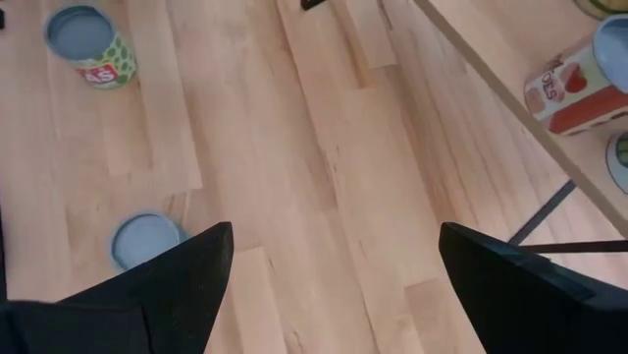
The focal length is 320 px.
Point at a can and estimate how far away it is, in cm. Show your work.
Pixel: (81, 34)
Edge pixels: (73, 67), (111, 22)
Apparent size = sqrt((111 - 73)**2 + (67 - 22)**2) = 59 px
Real size ~ 5.9 cm
Depth = focal length * real size / apparent size = 320 * 5.9 / 59 = 32.0 cm
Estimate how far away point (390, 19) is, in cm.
44.0
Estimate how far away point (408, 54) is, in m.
0.430
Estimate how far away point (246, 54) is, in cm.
39.7
